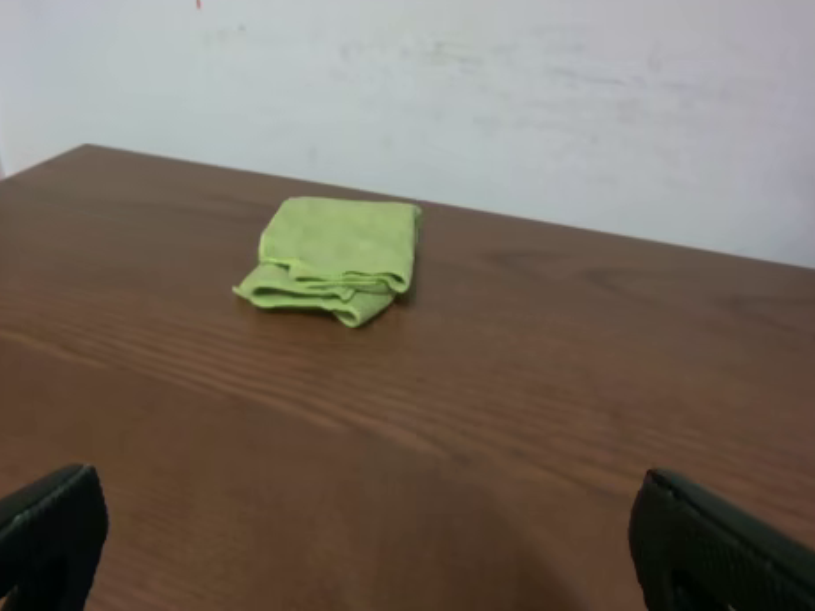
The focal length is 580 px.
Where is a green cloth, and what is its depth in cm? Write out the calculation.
Position in the image: (337, 245)
Endpoints: (260, 248), (411, 270)
Span in pixels = √((411 − 260)² + (270 − 248)²) = 153 px
Real span ≈ 11.6 cm
Distance = focal length × real span / span in pixels = 580 × 11.6 / 153 = 44.0 cm
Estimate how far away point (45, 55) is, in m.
0.72
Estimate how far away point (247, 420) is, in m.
0.34
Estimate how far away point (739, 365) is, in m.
0.41
